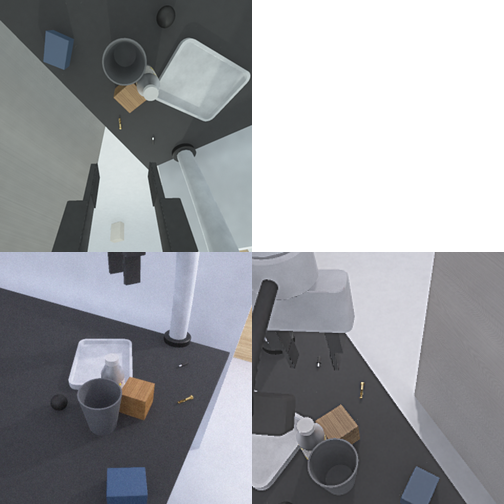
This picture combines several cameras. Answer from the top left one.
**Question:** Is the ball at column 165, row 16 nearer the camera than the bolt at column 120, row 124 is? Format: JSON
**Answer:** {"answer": true}

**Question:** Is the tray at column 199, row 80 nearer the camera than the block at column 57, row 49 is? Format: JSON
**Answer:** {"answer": false}

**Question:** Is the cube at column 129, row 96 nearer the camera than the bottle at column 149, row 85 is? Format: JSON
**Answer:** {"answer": false}

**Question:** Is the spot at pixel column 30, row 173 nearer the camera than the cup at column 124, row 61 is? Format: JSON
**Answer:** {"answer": false}

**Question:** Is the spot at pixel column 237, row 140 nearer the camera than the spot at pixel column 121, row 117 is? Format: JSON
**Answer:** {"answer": false}

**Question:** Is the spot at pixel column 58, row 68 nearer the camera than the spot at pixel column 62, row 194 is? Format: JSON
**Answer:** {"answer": true}

